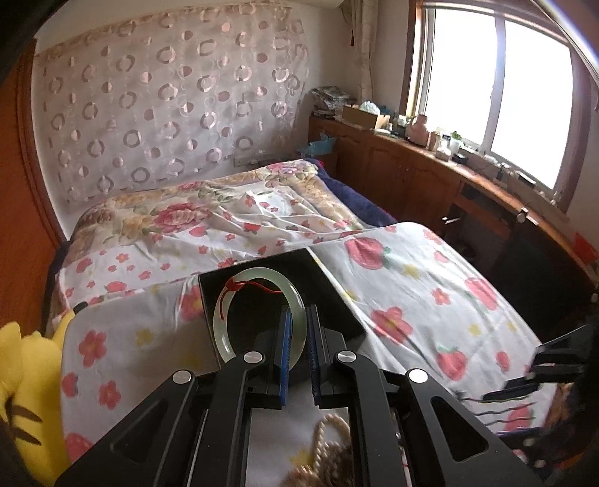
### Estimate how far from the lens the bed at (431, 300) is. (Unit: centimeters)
29.6 centimeters.

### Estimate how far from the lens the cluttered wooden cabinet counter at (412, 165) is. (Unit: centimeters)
127.9 centimeters.

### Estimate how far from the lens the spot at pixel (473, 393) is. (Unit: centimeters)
18.1 centimeters.

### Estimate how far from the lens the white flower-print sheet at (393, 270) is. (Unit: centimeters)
34.0 centimeters.

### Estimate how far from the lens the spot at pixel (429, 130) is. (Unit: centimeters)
129.3 centimeters.

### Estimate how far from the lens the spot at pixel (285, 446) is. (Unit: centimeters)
15.4 centimeters.

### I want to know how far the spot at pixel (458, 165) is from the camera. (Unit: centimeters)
115.3 centimeters.

